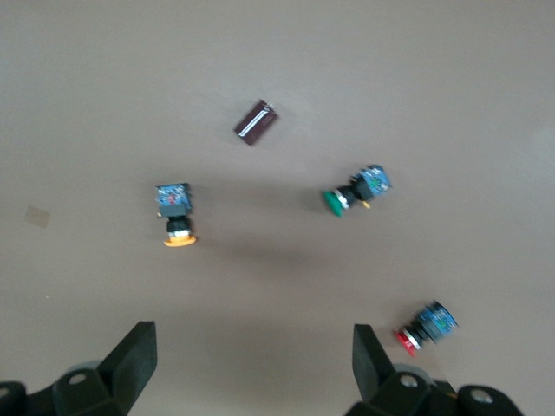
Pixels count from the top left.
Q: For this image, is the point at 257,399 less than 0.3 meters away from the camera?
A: nope
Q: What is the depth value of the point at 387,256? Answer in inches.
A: about 18.2 inches
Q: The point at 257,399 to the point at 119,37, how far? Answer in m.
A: about 0.532 meters
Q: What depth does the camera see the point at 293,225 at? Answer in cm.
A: about 45.2 centimeters
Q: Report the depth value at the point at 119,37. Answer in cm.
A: about 40.3 centimeters
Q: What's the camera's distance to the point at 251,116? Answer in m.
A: about 0.400 meters
